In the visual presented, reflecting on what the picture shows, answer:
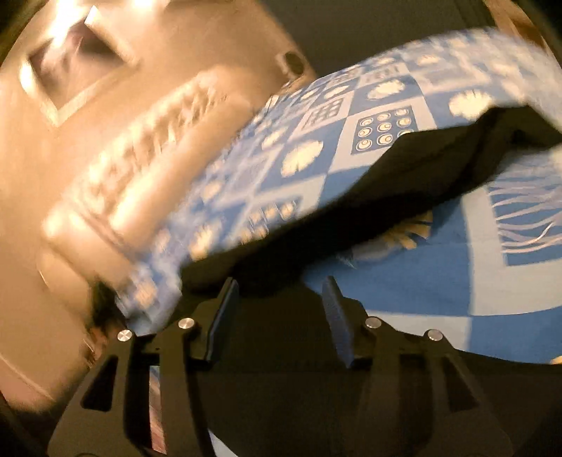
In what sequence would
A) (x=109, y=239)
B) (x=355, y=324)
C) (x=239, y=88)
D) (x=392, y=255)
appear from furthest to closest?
(x=239, y=88), (x=109, y=239), (x=392, y=255), (x=355, y=324)

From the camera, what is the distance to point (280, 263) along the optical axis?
0.961 ft

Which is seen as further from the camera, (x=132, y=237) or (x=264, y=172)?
(x=132, y=237)

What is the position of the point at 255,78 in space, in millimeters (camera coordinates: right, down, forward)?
(-226, -1282, 1526)

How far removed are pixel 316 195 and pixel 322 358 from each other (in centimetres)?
27.1

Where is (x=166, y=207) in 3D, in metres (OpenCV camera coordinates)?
(-0.594, -0.101, 0.993)

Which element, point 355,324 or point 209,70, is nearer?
point 355,324

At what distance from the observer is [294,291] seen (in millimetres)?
263

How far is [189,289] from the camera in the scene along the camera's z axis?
0.41 m

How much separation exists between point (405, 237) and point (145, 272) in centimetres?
90.9

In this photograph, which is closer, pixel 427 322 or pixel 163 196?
pixel 427 322

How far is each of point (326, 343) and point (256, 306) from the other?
0.392ft

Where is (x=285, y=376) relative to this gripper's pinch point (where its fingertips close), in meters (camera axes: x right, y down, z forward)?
(0.003, 0.114, 0.050)

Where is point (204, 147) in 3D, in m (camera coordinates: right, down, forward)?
(-0.461, -0.472, 1.162)

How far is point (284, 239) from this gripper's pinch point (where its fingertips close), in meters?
0.16

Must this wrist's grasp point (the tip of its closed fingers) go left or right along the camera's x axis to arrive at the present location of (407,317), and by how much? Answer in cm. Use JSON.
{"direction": "right", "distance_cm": 11.6}

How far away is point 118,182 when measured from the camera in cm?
85.6

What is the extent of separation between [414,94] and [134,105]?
5.423 ft

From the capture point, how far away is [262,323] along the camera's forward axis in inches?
9.86

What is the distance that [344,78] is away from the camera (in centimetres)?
86.9

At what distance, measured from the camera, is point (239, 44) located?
1.72 m

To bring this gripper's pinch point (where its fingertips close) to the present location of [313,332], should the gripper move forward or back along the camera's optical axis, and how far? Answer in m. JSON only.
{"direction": "forward", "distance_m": 0.078}

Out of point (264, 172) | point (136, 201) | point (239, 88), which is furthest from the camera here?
point (239, 88)

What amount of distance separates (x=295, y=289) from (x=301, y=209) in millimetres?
161

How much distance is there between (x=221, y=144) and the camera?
48.73 inches

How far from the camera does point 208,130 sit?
1.20 meters

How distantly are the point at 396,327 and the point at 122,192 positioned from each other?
3.861ft
